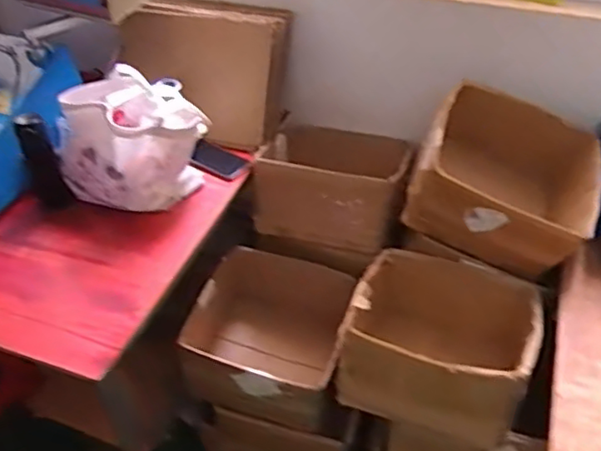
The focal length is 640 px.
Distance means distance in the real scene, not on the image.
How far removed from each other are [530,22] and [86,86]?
95.9 centimetres

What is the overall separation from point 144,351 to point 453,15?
1.052m

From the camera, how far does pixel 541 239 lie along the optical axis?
47.30 inches

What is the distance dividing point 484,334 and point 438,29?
69.4 cm

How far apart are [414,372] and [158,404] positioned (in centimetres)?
70.3

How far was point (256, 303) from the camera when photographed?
148.3cm

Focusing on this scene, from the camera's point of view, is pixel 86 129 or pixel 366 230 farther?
pixel 366 230

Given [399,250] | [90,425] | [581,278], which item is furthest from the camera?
[90,425]

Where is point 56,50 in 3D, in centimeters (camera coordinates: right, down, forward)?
(-53.3, -38.2, 138.9)

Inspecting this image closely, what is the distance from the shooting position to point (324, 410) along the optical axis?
125.5cm

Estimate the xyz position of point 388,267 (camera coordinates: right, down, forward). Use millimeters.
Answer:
(185, 88, 1339)

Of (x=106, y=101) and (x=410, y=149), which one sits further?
(x=410, y=149)

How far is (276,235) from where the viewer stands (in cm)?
148.7

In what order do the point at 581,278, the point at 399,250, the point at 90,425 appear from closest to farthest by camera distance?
the point at 581,278 → the point at 399,250 → the point at 90,425

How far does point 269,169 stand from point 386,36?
425mm

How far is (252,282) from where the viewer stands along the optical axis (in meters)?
1.479

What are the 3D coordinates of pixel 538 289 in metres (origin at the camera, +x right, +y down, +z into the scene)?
(0.475, 0.127, 1.272)

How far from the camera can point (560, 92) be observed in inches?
57.35

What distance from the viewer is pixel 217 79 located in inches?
59.34

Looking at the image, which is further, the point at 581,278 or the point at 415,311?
the point at 415,311

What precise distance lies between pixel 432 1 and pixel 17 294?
3.490 feet

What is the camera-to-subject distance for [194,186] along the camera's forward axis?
140.1 cm

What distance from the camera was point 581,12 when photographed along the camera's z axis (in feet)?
4.486
